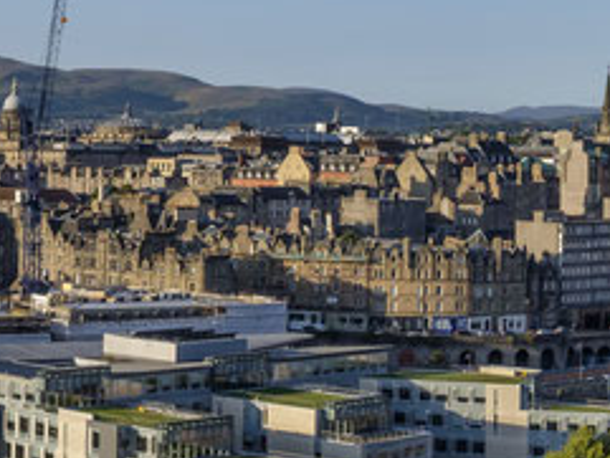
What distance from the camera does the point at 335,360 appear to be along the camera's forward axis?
73.6 m

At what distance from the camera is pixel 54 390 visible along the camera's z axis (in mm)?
65663

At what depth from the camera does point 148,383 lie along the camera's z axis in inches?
2652

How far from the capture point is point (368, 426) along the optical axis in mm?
63950

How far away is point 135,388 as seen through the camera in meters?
67.1

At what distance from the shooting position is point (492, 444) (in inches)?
2696

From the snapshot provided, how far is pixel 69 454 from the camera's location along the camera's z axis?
209 feet
